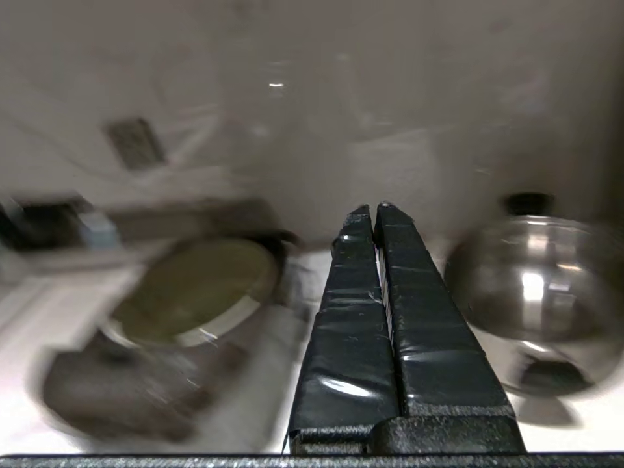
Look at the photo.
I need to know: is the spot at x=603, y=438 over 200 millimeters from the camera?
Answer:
yes
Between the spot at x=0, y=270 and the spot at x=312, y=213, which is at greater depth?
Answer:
spot at x=0, y=270
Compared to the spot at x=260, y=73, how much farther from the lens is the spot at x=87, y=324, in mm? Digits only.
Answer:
235
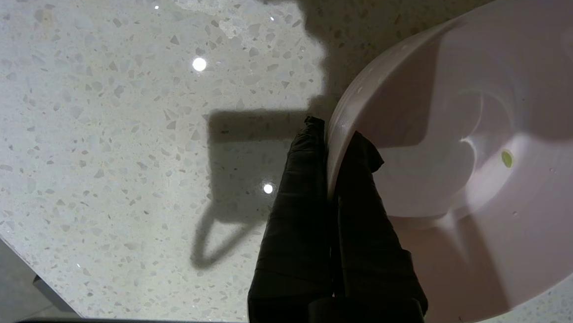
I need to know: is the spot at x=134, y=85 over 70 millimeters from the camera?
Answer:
yes
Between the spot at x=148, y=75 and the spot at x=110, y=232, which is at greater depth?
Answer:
spot at x=110, y=232
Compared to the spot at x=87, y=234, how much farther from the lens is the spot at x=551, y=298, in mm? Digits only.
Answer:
36
